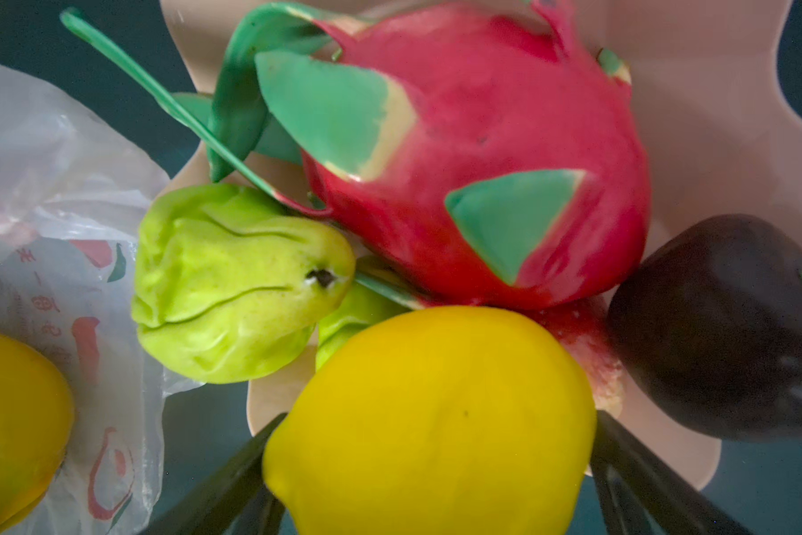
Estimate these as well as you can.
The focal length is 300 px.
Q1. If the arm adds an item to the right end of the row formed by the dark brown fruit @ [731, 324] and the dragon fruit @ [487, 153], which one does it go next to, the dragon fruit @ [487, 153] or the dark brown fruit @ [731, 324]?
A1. the dark brown fruit

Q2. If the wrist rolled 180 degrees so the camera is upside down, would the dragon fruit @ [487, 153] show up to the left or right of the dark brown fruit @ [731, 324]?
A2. right

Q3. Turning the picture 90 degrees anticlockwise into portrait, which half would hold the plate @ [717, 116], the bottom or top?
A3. top

